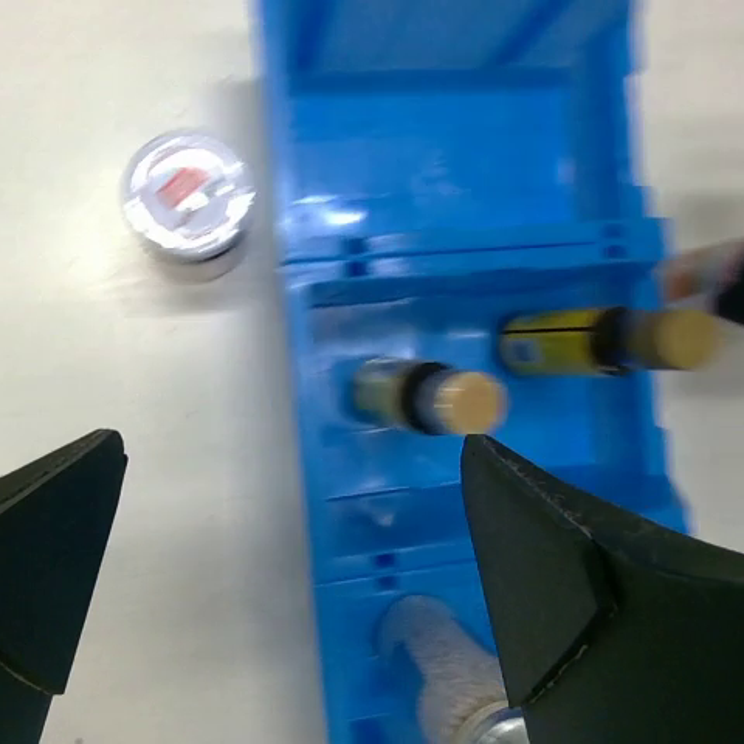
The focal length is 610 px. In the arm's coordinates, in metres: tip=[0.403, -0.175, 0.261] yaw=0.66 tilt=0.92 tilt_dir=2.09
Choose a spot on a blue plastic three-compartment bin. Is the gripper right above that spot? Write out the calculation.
Blue plastic three-compartment bin: pixel (458, 194)
Where the gripper would land: (234, 412)
Error right in the picture ≈ 0.147 m
Error up in the picture ≈ 0.145 m
Picture right, in the arm's axes = (cos(yaw), sin(yaw)) = (cos(0.66), sin(0.66)) = (0.790, 0.613)
Picture up, in the arm's axes = (-sin(yaw), cos(yaw)) = (-0.613, 0.790)
Move = error right × picture right + error up × picture up = 0.147 × (0.790, 0.613) + 0.145 × (-0.613, 0.790) = (0.027, 0.205) m
New position = tip + move = (0.403, -0.175) + (0.027, 0.205) = (0.430, 0.030) m
Length of the move = √(0.027² + 0.205²) = 0.207 m
Lined up (within 0.02 m)? 0.207 ≥ 0.02, so no
